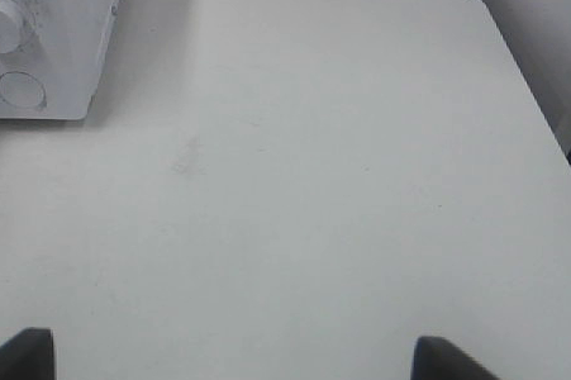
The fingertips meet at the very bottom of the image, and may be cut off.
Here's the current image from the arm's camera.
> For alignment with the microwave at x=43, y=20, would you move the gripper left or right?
left
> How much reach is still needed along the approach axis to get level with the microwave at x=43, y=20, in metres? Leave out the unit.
0.375
